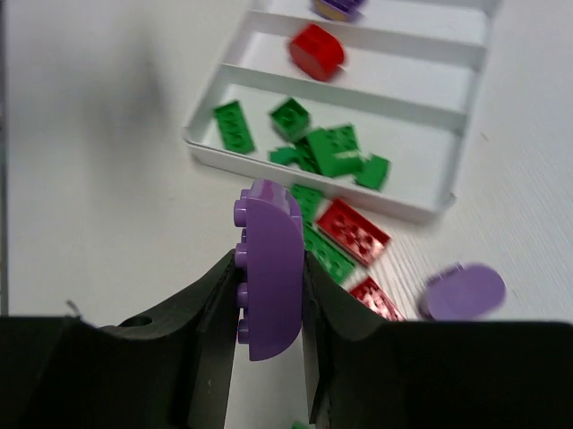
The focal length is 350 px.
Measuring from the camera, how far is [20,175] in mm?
431

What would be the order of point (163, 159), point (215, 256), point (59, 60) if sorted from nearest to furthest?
point (215, 256) → point (163, 159) → point (59, 60)

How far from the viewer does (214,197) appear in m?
0.38

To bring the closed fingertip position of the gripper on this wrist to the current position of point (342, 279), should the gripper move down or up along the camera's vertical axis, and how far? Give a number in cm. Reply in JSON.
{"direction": "down", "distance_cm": 3.7}

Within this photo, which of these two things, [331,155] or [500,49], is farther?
[500,49]

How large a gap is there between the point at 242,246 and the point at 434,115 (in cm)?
29.1

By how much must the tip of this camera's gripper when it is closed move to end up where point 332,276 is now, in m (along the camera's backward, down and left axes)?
(-0.169, 0.035, -0.048)

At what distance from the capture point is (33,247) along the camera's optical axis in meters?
0.40

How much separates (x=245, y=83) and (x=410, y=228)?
244 mm

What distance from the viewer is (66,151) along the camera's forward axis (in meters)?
0.43

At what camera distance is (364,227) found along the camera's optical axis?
31.9 cm

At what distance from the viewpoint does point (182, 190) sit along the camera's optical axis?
1.263 feet

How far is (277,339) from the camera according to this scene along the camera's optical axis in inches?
5.04

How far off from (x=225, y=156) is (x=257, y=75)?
10.6cm

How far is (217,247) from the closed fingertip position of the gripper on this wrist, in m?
0.22

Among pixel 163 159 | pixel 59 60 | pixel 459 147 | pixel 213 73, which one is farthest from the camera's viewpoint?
pixel 59 60

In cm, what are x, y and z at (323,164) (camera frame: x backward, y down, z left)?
(-32.4, -5.2, -3.4)

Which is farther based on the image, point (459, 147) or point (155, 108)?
point (155, 108)

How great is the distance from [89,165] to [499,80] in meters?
0.47

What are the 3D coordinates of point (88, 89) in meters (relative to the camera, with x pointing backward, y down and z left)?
(-0.458, -0.172, 0.262)

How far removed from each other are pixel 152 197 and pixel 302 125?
0.18 meters

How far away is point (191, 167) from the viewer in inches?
15.44

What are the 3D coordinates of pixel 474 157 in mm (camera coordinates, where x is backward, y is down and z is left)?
(-341, -61, -183)

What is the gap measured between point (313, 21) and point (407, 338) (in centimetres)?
42.6

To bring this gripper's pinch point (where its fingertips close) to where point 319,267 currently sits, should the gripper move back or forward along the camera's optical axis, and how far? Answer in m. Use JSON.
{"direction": "back", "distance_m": 0.029}

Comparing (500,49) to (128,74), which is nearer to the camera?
(500,49)

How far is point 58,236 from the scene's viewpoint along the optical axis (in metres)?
0.39
